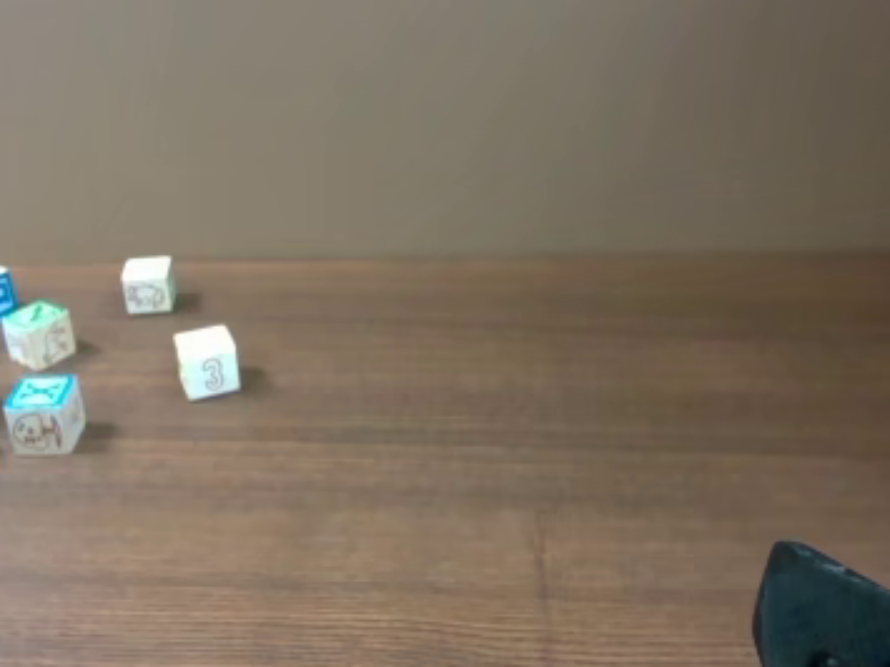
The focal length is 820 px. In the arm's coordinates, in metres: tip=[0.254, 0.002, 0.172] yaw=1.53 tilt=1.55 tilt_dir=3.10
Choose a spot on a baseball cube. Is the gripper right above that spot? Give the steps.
Baseball cube: pixel (48, 399)
Where the gripper would land: below the picture
Gap right in the picture ≈ -0.165 m
Gap up in the picture ≈ 0.274 m
Picture right, in the arm's axes = (cos(yaw), sin(yaw)) = (cos(1.53), sin(1.53)) = (0.041, 0.999)
Picture up, in the arm's axes = (-sin(yaw), cos(yaw)) = (-0.999, 0.041)
Move = gap right * picture right + gap up * picture up = -0.165 * (0.041, 0.999) + 0.274 * (-0.999, 0.041) = (-0.280, -0.154) m
New position = tip + move = (0.254, 0.002) + (-0.280, -0.154) = (-0.026, -0.152) m
Length of the move = sqrt((-0.280)^2 + (-0.154)^2) = 0.320 m
Lined up (within 0.02 m)? 0.320 >= 0.02, so no
